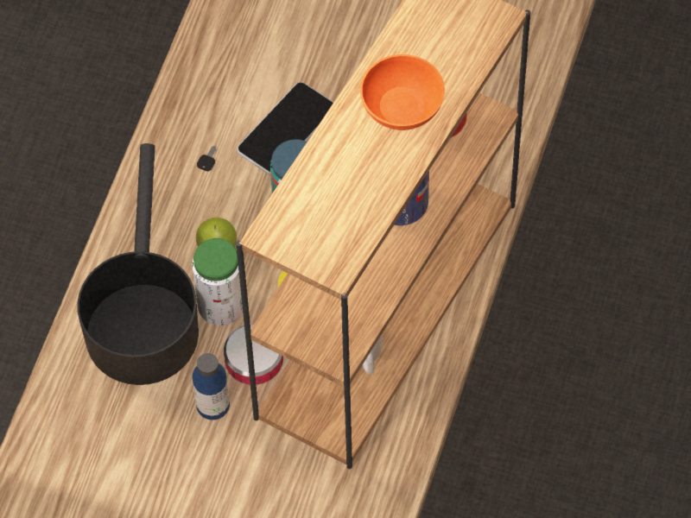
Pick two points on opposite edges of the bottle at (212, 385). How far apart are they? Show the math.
Real size ≈ 4.8 cm
Endpoints: (193, 388), (227, 384)
Size in the image = sqrt((227 - 193)^2 + (388 - 384)^2) = 34 px
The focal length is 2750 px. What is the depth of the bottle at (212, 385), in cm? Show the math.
Depth = focal length * real size / size in the image = 2750 * 4.8 / 34 = 388.2 cm
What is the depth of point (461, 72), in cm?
359.2
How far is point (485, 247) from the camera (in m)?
4.050
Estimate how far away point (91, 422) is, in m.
3.926
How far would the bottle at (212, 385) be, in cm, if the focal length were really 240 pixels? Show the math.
Depth = focal length * real size / size in the image = 240 * 4.8 / 34 = 33.9 cm
